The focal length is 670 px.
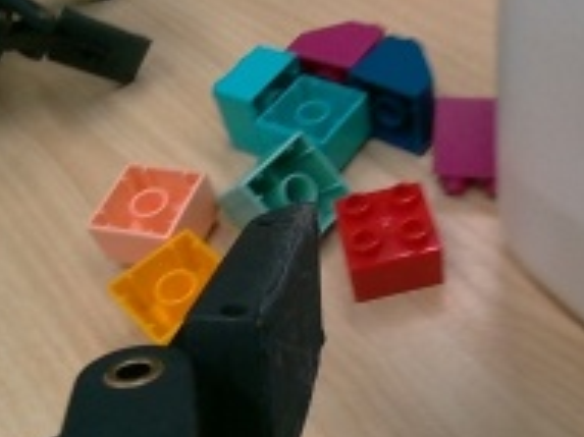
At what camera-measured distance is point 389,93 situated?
0.256m

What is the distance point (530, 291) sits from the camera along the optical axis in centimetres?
21.1

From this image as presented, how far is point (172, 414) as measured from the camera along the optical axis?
0.065 metres

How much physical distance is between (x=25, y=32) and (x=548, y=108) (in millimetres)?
221

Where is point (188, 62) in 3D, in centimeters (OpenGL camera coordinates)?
(-4.8, 7.6, -33.9)

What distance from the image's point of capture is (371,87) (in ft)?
0.850

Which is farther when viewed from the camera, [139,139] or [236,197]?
[139,139]

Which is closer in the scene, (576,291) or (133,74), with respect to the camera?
(576,291)

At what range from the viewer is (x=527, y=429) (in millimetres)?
182

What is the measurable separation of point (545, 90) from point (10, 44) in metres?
0.219

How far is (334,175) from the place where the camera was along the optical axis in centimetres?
24.1

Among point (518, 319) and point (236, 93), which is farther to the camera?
point (236, 93)

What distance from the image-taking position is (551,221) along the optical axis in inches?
6.84

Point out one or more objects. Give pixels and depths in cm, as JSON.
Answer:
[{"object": "orange brick", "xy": [166, 282], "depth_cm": 22.0}]

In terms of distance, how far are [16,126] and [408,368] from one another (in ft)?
0.723

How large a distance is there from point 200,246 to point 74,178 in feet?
0.318

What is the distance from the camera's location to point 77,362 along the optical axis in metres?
0.233

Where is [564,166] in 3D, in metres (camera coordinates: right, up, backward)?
(0.067, 0.013, -0.155)
